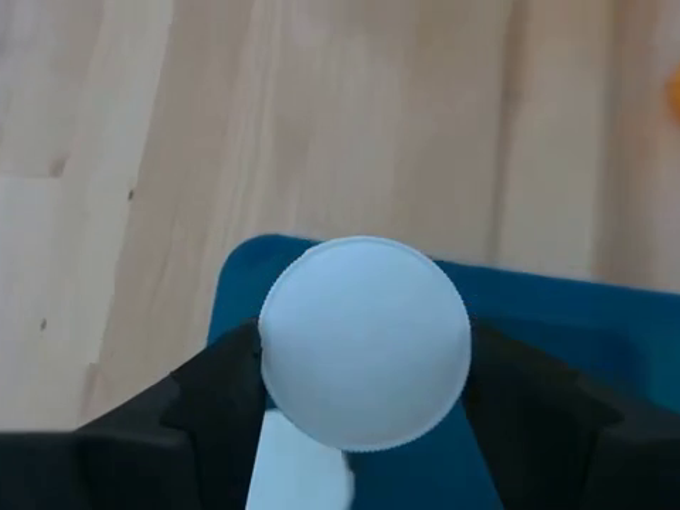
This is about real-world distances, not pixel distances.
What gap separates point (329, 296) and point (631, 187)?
0.640 ft

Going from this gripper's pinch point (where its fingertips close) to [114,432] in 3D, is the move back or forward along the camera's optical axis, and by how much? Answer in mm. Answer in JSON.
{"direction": "back", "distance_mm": 55}

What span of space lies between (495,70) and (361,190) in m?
0.09

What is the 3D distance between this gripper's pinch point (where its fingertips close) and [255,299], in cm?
6.7

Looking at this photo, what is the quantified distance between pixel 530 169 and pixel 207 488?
0.706 feet

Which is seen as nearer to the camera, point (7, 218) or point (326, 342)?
point (326, 342)

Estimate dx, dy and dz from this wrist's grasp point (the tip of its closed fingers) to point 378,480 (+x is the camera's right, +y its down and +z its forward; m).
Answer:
(0.012, 0.083, 0.099)

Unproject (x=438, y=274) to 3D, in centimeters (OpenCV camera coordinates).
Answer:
(2.1, 0.4, 9.8)

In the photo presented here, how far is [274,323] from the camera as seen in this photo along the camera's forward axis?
0.316 ft

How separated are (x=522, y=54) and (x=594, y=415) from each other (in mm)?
228

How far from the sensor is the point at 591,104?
23.4 centimetres

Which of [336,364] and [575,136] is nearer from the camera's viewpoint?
[336,364]

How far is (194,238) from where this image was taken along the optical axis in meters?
0.24

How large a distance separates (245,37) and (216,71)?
0.03 m

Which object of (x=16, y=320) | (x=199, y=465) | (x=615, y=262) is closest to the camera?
(x=199, y=465)

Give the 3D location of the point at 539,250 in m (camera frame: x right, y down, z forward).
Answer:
(0.095, -0.002, 0.223)

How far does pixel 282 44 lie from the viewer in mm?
257

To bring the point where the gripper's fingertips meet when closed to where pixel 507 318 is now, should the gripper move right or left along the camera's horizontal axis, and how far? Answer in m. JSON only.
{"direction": "right", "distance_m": 0.069}

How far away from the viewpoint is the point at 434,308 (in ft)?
0.32

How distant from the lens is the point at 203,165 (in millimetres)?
248

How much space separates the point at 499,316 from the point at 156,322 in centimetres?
16.8

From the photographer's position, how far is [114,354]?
0.762 feet

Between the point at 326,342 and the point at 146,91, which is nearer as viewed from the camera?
the point at 326,342

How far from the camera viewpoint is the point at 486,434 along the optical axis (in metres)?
0.09

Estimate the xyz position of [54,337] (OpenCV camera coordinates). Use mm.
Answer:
(-152, 44, 237)

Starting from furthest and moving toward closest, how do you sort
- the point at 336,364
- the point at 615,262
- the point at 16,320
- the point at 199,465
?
the point at 16,320 → the point at 615,262 → the point at 336,364 → the point at 199,465

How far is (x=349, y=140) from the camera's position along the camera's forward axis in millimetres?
242
